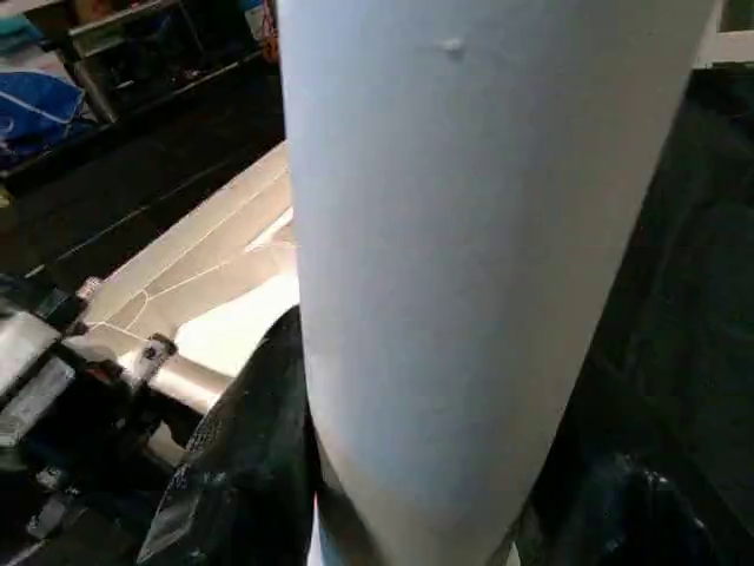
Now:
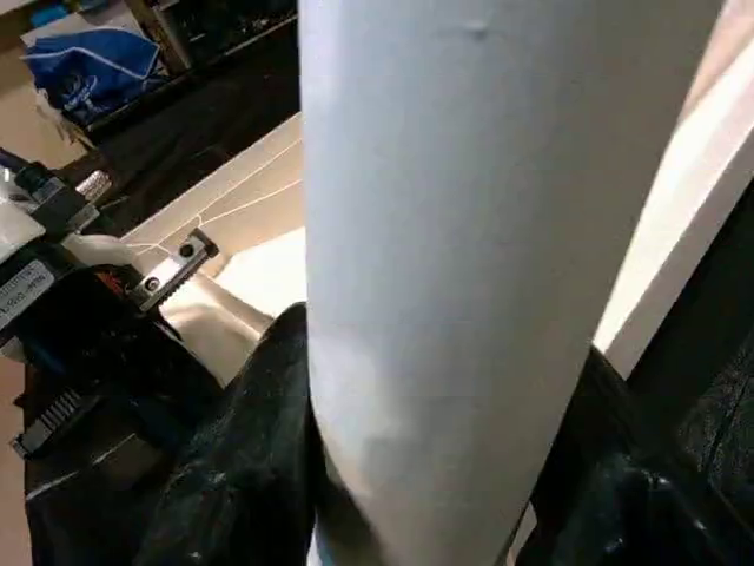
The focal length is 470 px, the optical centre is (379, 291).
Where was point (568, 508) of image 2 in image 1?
on the gripper
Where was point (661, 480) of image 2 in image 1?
on the gripper
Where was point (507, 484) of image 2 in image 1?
on the gripper
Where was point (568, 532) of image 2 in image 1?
on the gripper
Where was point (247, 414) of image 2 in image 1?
on the gripper
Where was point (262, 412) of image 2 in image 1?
on the gripper
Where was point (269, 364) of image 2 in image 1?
on the gripper
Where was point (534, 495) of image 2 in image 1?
on the gripper
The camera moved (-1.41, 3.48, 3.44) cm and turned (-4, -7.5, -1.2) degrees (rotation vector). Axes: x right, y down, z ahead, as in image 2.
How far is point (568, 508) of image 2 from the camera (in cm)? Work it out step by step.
Match in image 1: it moves with the camera, so can't triangulate
Estimated depth: about 6.9 cm
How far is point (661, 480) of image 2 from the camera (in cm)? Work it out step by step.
Match in image 1: it moves with the camera, so can't triangulate
Estimated depth: about 5.9 cm
